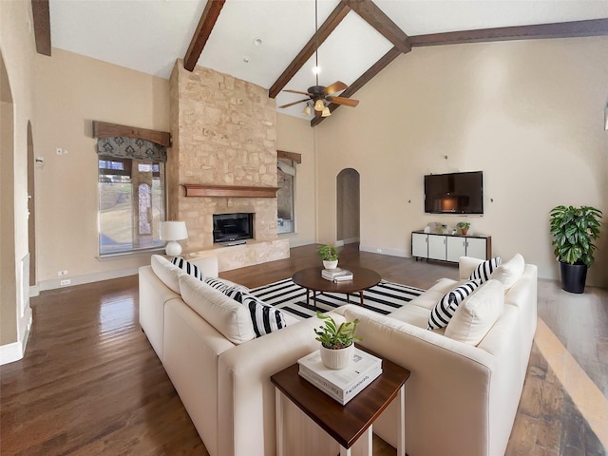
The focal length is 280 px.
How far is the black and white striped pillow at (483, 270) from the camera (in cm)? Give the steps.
Opposite edges: (500, 257), (480, 283)
Real span ≈ 28.2 cm
Apparent span = sqrt((500 - 480)^2 + (283 - 257)^2) = 33 px
Distance from the camera = focal length * real span / apparent span = 280 * 28.2 / 33 = 239.3 cm
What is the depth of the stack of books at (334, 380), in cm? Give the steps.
Opposite edges: (298, 373), (382, 373)
Real span ≈ 35.6 cm
Apparent span = 382 - 298 = 84 px
Distance from the camera = focal length * real span / apparent span = 280 * 35.6 / 84 = 118.7 cm
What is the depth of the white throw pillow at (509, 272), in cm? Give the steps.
Opposite edges: (522, 256), (500, 281)
Real span ≈ 26.3 cm
Apparent span = sqrt((522 - 500)^2 + (281 - 256)^2) = 33 px
Distance from the camera = focal length * real span / apparent span = 280 * 26.3 / 33 = 223.2 cm
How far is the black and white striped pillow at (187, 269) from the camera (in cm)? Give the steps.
Opposite edges: (171, 258), (203, 277)
Real span ≈ 36.7 cm
Apparent span = sqrt((203 - 171)^2 + (277 - 258)^2) = 37 px
Distance from the camera = focal length * real span / apparent span = 280 * 36.7 / 37 = 277.7 cm
